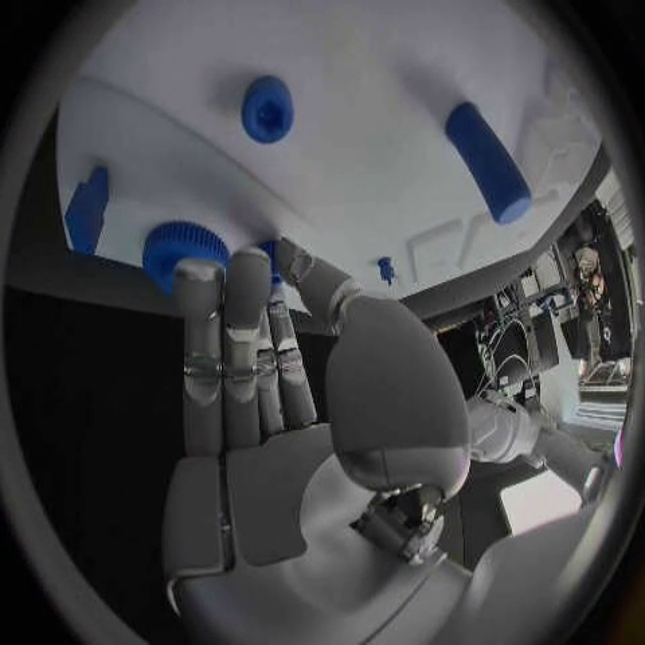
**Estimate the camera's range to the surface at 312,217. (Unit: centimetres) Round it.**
10

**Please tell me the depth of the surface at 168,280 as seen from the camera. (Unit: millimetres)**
93

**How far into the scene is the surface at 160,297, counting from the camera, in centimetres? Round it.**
15

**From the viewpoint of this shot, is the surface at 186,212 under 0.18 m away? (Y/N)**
Y

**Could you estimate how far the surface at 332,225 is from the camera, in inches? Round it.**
4

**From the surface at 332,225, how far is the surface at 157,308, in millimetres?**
207

